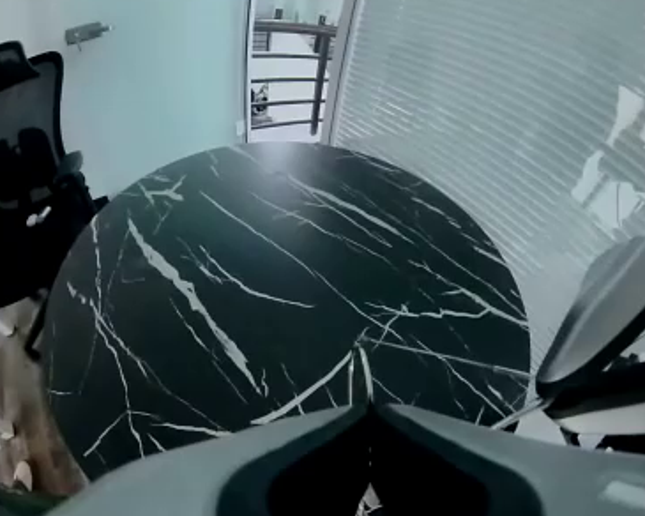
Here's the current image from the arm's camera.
If you measured from the camera, how much farther would point (416, 80) be than point (614, 324) (m)? Number only.
Answer:
0.545
How much is the distance from point (416, 80) to point (435, 435) (m)? Number only.
Answer:
0.784
Find the distance between point (486, 295) and the camera. Measure in m. Number only.
Answer:
0.395
I want to know how far point (347, 220) is from the camera. Measure in m. Number only.
Answer:
0.491
Who's farther from the camera here, point (435, 435) or point (223, 94)?
Answer:
point (223, 94)
How much distance separates the camera from point (541, 174) (m)? Number only.
Answer:
0.435
